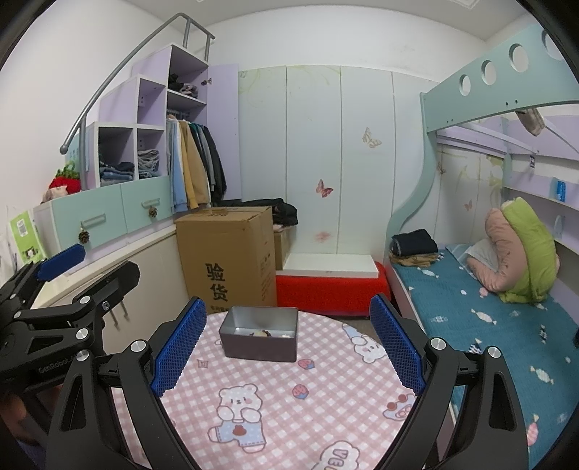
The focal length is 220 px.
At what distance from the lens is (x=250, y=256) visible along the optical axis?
1.037 m

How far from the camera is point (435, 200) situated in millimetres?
1432

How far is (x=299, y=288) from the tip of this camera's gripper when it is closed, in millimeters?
1362

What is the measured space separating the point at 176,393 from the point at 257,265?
78.9 centimetres

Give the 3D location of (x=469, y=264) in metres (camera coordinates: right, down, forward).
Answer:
(1.281, 0.166, 1.165)

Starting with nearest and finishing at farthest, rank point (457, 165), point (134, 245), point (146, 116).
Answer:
point (134, 245), point (146, 116), point (457, 165)

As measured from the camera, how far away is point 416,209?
1.474 m

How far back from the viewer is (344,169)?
1.527 meters

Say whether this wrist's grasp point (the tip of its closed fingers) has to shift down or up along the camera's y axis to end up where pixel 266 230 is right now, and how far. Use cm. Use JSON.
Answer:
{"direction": "up", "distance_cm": 9.3}

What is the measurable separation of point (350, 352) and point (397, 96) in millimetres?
1707

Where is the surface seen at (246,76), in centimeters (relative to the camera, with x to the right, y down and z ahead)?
(-30.7, -129.6, 140.4)

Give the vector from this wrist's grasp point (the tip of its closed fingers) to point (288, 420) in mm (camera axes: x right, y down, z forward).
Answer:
(3, 240, 133)

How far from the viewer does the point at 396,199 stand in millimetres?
1513

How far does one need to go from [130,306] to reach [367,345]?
0.929 metres

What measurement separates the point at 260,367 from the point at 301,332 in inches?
5.20

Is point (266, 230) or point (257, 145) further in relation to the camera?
point (257, 145)

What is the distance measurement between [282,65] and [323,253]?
1.550 metres

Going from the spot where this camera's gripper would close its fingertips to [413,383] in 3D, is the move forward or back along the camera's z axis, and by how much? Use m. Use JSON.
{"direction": "back", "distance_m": 0.068}

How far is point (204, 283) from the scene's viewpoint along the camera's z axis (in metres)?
1.151

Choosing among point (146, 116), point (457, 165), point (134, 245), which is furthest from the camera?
point (457, 165)

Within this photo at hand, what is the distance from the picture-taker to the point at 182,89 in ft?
3.934

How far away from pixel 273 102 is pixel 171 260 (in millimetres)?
1308

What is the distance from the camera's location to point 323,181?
1584 millimetres

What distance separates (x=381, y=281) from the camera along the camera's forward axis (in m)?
1.368

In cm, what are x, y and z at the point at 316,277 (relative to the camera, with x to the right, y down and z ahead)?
(20.8, 24.2, 146.5)

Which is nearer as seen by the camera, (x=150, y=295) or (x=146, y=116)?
(x=150, y=295)

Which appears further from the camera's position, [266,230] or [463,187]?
[463,187]
